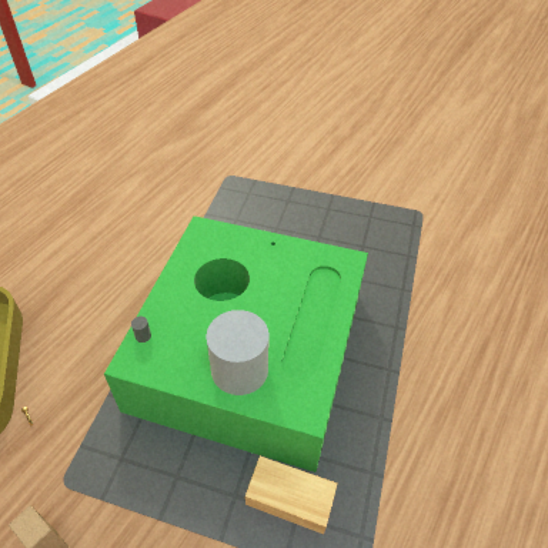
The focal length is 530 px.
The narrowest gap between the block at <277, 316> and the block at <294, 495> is 0.8cm.
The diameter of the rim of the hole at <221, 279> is 5.3cm.
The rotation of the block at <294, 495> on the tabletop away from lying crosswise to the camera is 19 deg.
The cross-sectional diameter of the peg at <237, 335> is 4.8cm.
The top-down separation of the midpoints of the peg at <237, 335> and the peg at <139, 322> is 9.2cm.
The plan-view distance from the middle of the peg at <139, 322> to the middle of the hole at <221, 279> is 9.3cm.
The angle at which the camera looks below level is 49 deg.
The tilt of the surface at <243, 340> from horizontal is 0 deg.
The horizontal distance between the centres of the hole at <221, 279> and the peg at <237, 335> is 10.1cm.
